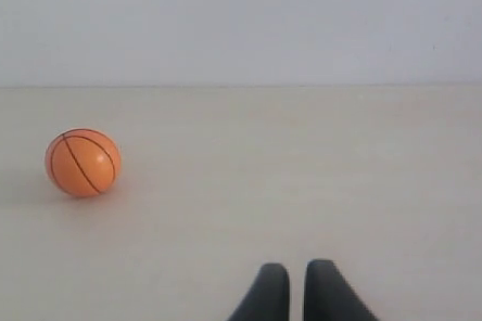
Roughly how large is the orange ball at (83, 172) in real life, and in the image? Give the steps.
Actual span ≈ 6.1 cm
Edges: (83, 128), (83, 197)
Span in the image = 197 - 128 = 69 px
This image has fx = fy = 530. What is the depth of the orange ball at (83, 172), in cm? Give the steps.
Distance from the camera = focal length * actual span / span in the image = 530 * 6.1 / 69 = 46.9 cm
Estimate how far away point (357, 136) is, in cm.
58.0
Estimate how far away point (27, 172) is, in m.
0.535
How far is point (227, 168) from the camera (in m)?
0.529
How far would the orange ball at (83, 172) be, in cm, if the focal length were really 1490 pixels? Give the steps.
Distance from the camera = focal length * actual span / span in the image = 1490 * 6.1 / 69 = 131.7 cm
